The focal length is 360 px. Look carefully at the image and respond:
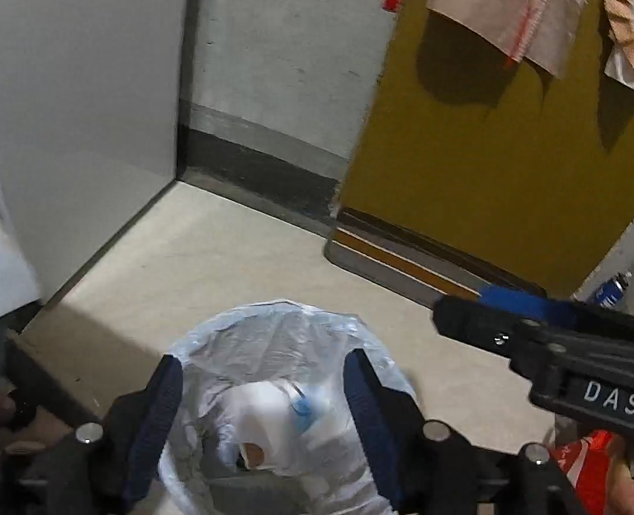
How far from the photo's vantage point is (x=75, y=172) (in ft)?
1.700

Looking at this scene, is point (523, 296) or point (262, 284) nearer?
point (523, 296)

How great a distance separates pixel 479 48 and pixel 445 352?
641 millimetres

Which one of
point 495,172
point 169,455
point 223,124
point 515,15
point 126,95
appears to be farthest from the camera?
point 223,124

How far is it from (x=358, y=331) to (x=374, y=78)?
0.570m

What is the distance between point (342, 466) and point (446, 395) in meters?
0.396

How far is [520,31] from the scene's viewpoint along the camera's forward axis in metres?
0.458

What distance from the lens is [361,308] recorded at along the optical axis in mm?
800

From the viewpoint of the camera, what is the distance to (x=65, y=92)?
0.415 m

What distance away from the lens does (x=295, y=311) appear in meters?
0.397

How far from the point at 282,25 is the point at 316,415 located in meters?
0.754

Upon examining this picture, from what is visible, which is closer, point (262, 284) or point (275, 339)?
point (275, 339)

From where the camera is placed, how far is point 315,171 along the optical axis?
2.968 feet

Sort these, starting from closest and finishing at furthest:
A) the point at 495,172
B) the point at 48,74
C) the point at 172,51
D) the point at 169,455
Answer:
the point at 169,455 → the point at 48,74 → the point at 172,51 → the point at 495,172

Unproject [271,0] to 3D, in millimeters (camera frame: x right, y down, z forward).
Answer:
(-76, -562, 647)

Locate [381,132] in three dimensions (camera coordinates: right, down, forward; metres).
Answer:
(0.142, -0.262, 0.733)

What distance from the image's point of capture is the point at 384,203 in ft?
2.780

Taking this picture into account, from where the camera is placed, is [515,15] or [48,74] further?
[515,15]

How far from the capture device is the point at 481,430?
66.1 centimetres

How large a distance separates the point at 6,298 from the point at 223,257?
0.673 meters

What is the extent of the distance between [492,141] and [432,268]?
0.385 meters

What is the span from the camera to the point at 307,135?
2.781 feet

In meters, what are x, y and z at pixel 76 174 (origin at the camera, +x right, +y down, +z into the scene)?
(-0.411, -0.151, 0.523)
